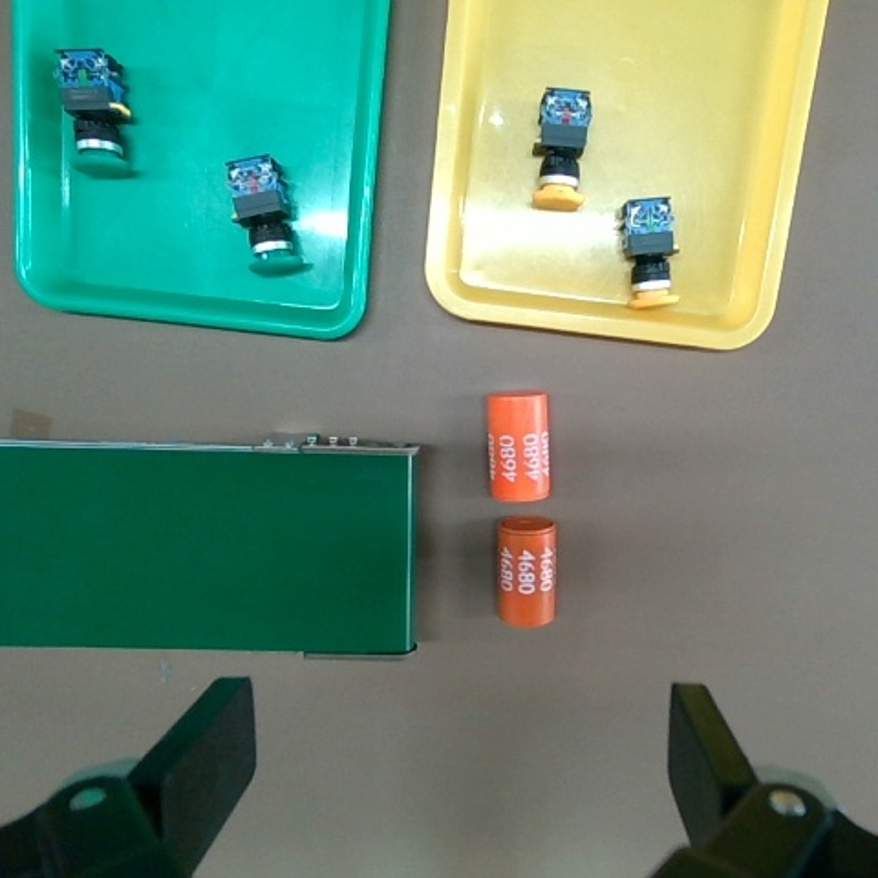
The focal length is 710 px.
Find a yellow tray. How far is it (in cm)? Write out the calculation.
Pixel: (699, 83)
Opposite edges: (438, 143), (797, 177)
Size in the image = sqrt((797 - 438)^2 + (177 - 143)^2) = 361 px
Physical size: about 26.6 cm
Distance = focal length * physical size / size in the image = 710 * 26.6 / 361 = 52.3 cm
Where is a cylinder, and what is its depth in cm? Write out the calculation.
Pixel: (529, 562)
Opposite edges: (527, 516), (527, 626)
Size in the image = 626 - 516 = 110 px
Physical size: about 8.6 cm
Distance = focal length * physical size / size in the image = 710 * 8.6 / 110 = 55.5 cm
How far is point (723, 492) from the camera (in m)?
0.58
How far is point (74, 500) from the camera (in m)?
0.49
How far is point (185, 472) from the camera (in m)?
0.49
